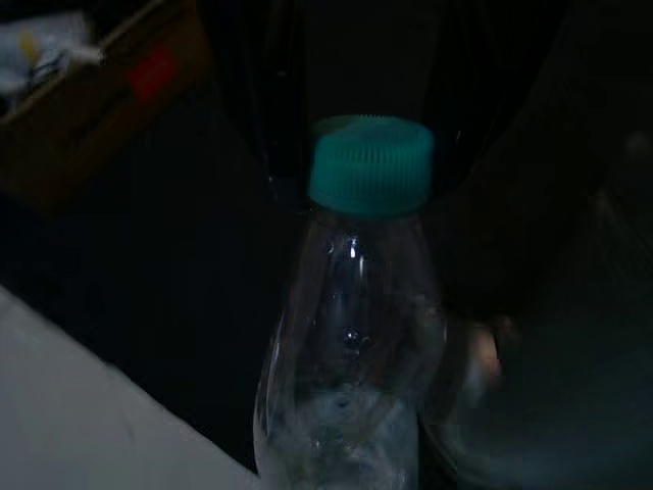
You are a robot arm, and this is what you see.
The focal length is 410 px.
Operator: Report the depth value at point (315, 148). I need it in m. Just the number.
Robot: 0.085
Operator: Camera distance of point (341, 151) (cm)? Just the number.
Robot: 8.2
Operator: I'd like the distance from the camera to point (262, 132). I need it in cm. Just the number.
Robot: 7.6
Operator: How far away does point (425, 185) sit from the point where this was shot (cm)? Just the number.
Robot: 8.9
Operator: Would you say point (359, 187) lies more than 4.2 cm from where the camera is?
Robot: Yes.
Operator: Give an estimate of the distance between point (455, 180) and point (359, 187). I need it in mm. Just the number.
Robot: 27
